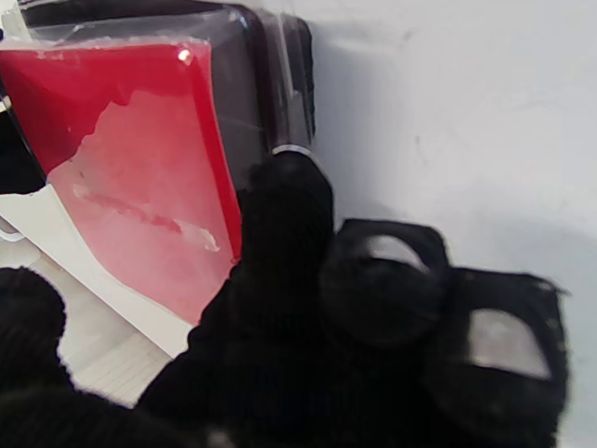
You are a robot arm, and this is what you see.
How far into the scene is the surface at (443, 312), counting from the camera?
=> Approximately 72 millimeters
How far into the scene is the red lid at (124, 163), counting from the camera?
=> Approximately 159 millimeters
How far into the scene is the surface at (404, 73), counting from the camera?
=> Approximately 144 millimeters
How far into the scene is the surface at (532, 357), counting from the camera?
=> Approximately 64 millimeters
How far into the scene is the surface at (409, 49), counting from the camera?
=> Approximately 139 millimeters
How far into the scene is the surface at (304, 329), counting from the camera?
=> Approximately 84 millimeters
